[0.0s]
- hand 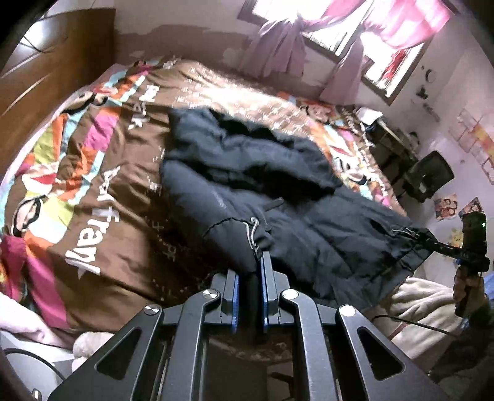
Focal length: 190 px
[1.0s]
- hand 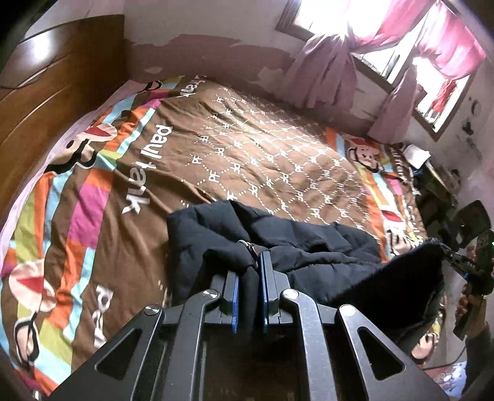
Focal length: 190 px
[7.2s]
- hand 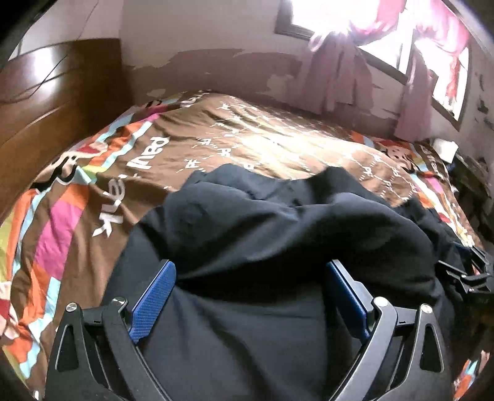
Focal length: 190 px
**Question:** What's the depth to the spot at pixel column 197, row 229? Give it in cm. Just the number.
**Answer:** 12.6

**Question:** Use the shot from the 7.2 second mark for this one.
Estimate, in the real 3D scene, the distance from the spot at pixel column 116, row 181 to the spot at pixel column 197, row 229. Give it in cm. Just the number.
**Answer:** 29.1

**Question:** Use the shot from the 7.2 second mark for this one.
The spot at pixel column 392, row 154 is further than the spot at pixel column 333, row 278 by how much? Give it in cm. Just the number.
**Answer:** 67.5

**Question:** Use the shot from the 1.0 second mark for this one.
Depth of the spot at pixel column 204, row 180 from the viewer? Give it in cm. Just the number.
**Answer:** 44.5

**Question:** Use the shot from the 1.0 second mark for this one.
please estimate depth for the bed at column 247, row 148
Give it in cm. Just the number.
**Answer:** 55.5

